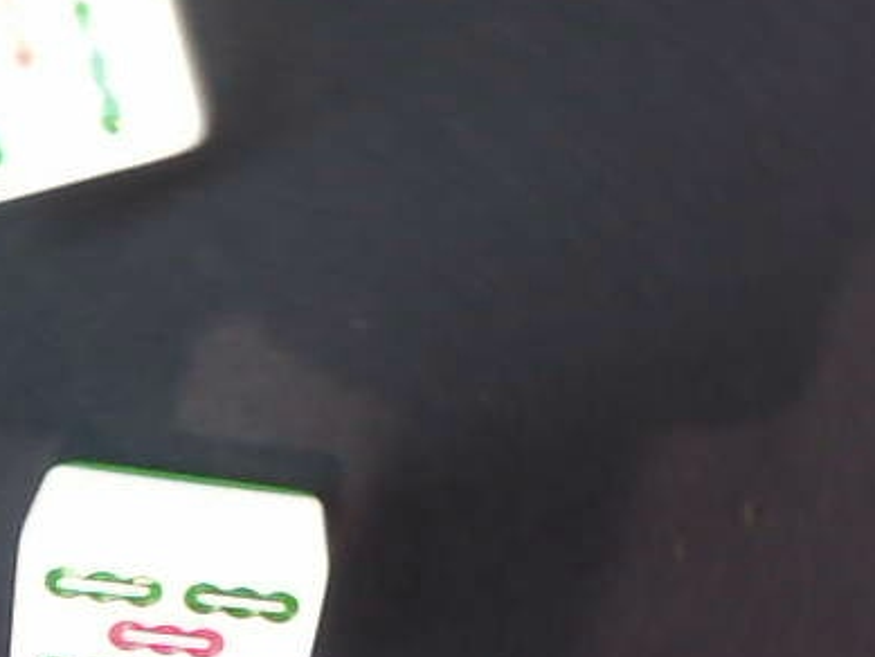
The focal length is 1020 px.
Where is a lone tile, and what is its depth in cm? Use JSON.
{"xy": [172, 599], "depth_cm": 14.8}
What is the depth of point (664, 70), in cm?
14.5
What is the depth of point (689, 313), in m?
0.158
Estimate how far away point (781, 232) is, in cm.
15.4
